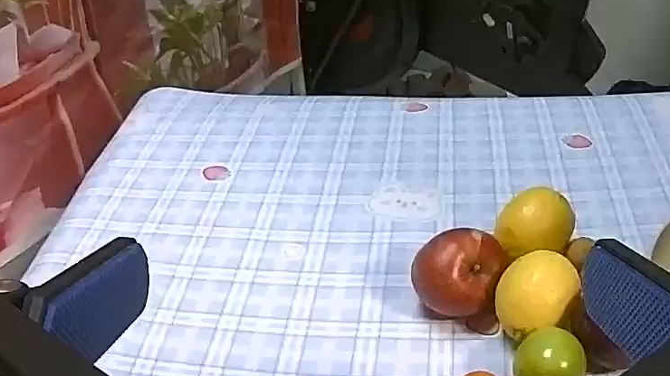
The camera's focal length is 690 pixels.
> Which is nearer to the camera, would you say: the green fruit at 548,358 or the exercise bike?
The green fruit.
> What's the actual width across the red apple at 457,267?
About 57 millimeters.
